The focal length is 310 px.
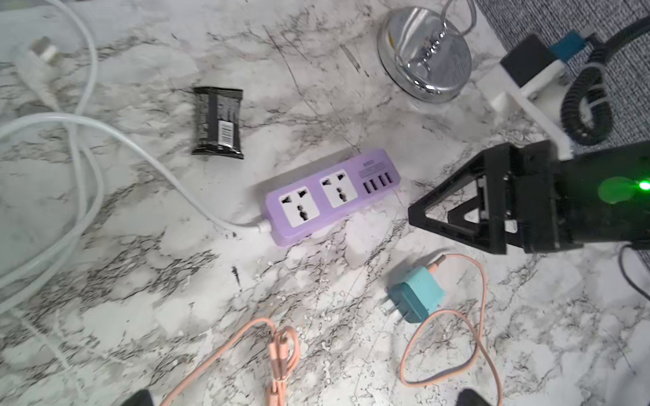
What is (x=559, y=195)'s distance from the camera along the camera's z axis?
20.6cm

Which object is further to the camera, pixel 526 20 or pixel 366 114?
pixel 526 20

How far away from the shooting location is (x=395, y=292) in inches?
12.89

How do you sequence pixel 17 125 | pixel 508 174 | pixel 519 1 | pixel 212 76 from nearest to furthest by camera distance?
pixel 508 174 → pixel 17 125 → pixel 212 76 → pixel 519 1

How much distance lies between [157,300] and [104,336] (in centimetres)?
4.8

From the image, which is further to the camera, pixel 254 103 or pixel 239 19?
pixel 239 19

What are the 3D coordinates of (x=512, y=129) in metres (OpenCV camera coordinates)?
(0.274, -0.099, 0.492)

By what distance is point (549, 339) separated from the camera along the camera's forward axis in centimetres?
38.8

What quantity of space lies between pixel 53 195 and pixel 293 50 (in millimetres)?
309

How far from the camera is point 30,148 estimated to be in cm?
27.2

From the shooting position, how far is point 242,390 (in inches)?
10.26

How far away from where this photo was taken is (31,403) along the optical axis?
210 millimetres

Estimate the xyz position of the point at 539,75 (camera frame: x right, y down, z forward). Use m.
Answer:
(0.150, -0.083, 0.241)

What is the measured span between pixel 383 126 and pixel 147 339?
13.75 inches

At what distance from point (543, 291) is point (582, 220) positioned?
259mm

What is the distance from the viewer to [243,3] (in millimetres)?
411

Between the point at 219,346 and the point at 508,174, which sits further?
the point at 219,346

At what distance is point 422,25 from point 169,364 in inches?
19.96

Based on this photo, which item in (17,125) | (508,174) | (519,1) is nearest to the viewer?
(508,174)

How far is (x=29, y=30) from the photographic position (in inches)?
12.15

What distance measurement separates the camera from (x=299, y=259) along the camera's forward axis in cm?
31.9

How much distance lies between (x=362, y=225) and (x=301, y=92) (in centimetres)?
17.1

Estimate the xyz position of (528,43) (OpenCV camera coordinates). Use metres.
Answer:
(0.142, -0.104, 0.241)
